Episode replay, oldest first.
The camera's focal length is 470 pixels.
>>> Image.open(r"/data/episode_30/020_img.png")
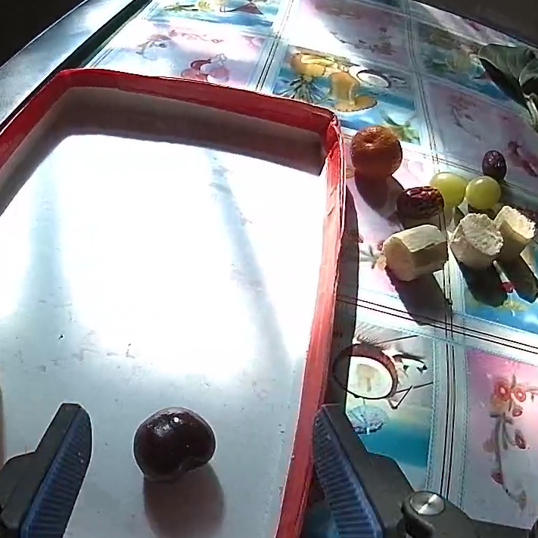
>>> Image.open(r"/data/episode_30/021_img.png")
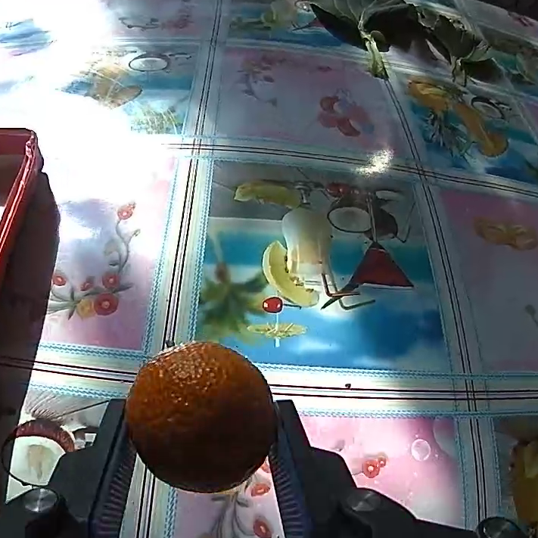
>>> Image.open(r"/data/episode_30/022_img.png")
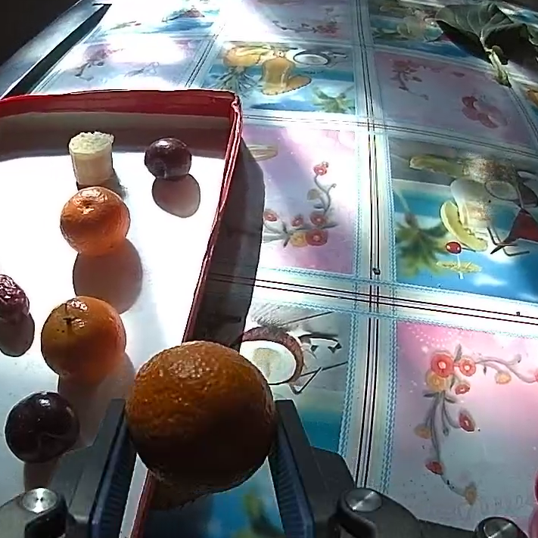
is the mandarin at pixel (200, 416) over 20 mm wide yes
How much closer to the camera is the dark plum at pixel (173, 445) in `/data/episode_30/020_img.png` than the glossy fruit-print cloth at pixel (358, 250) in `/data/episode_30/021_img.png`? 71 mm
